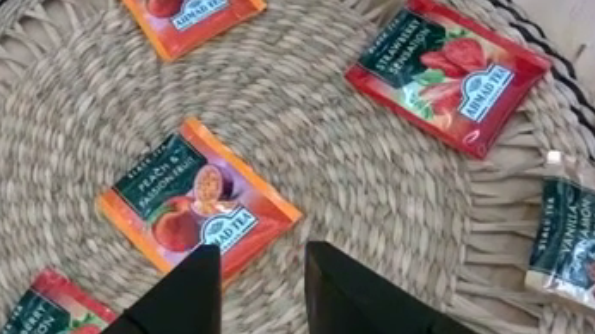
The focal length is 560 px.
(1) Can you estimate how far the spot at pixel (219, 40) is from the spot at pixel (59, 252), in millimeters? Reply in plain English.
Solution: distance from the spot at pixel (59, 252) to the spot at pixel (219, 40) is roughly 139 mm
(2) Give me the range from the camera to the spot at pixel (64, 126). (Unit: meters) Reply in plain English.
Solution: Relative to the camera, the spot at pixel (64, 126) sits at a depth of 0.284 m.
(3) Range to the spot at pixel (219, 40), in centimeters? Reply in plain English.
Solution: The spot at pixel (219, 40) is at a depth of 30.1 cm.
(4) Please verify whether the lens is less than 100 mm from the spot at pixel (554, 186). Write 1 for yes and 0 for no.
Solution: 0
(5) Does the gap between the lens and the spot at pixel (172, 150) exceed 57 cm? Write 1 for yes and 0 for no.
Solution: 0
